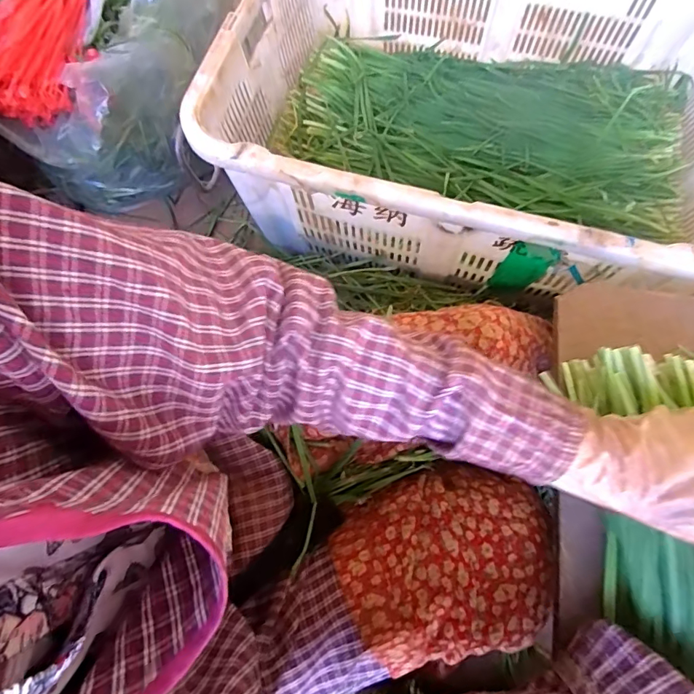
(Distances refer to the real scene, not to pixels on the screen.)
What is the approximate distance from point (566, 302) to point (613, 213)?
288mm

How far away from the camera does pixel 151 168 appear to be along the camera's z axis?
0.723 metres

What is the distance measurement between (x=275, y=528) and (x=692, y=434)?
0.324 m

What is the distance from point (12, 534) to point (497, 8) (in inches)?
34.54

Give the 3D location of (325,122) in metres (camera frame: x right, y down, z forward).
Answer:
(-0.035, -0.374, 0.730)

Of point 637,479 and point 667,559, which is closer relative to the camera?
point 637,479

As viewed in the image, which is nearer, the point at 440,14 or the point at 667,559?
the point at 667,559

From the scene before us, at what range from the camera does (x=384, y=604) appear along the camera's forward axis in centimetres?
40.2

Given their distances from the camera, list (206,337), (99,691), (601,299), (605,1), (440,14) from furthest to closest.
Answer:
(440,14), (605,1), (601,299), (206,337), (99,691)

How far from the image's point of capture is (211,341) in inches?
9.73

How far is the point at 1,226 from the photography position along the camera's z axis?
18.0 centimetres

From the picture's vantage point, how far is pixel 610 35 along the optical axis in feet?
2.219

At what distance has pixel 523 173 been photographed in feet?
2.246

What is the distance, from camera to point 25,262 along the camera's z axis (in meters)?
0.188

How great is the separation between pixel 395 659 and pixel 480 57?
0.888 metres

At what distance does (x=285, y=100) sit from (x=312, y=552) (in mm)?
669

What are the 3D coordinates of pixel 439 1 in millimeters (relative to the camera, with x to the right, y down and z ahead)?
(152, -567, 705)

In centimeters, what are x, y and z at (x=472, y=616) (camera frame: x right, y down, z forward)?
(10.7, 22.6, 40.7)

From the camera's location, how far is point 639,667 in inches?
11.01

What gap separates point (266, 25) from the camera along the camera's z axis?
2.058 feet

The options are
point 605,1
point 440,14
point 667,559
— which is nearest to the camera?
point 667,559

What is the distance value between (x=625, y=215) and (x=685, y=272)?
0.698ft
